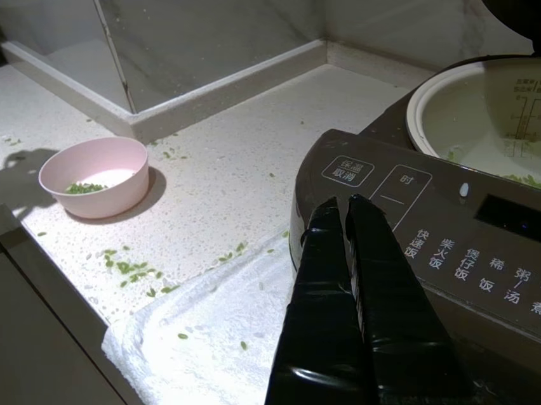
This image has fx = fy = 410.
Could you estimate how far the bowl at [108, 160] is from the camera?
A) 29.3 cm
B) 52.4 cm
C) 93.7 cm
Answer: B)
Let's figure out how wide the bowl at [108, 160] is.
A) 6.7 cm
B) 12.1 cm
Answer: B)
